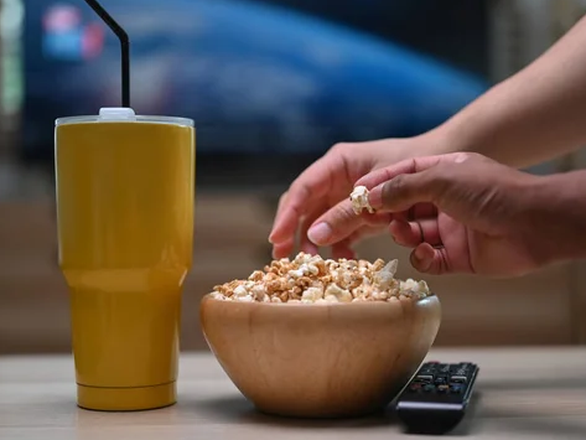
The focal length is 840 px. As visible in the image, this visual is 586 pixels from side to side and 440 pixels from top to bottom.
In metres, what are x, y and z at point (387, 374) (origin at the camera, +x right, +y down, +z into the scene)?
(0.08, 0.12, 0.68)

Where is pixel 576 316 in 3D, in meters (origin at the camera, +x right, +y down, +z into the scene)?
(0.76, 0.26, 2.28)

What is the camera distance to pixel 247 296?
71 cm

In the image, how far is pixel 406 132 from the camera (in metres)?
2.49

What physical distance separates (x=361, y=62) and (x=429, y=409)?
77.0 inches

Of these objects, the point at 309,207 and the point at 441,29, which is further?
the point at 441,29

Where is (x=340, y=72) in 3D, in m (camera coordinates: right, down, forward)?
(0.14, -0.43, 2.47)

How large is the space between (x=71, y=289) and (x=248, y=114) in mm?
1737

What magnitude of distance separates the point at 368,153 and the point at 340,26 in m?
1.51

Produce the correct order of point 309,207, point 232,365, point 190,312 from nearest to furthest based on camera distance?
point 232,365 < point 309,207 < point 190,312

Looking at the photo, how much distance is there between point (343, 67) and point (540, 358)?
1.57 meters

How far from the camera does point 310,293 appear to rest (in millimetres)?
683

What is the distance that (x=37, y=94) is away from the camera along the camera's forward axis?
94.0 inches

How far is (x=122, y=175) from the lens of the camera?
0.72 metres

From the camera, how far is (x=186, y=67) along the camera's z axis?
2.43 meters

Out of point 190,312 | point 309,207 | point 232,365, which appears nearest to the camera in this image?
point 232,365

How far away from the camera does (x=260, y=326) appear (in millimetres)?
660

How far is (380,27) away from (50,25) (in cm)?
95

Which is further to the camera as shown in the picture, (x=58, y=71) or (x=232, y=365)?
(x=58, y=71)

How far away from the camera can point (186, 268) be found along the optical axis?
2.51 feet

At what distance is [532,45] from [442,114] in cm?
39

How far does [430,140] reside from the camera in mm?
1062

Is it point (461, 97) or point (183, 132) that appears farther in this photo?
point (461, 97)
